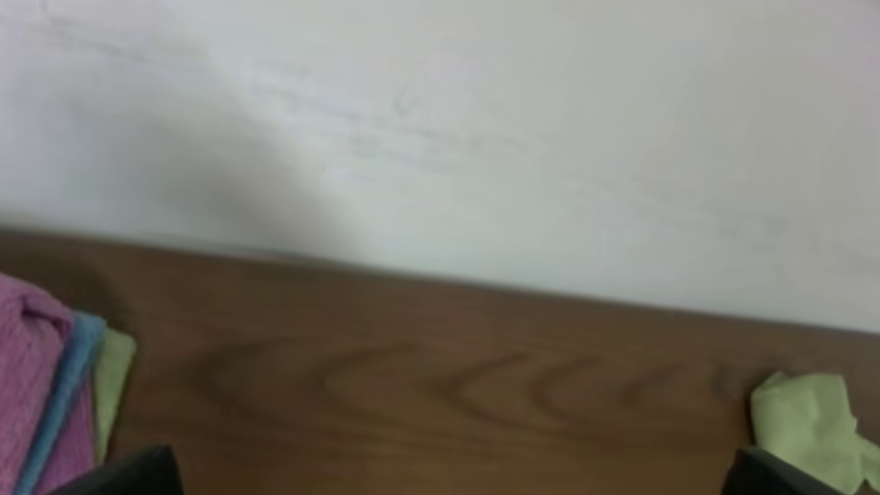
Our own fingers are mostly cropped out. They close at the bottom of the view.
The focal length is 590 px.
(1) What forward distance along the gripper's axis separates the fingertips from the blue cloth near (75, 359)?
Solution: ~0.188 m
(2) left/right distance from the fingertips to the blue cloth
Solution: left by 0.198 m
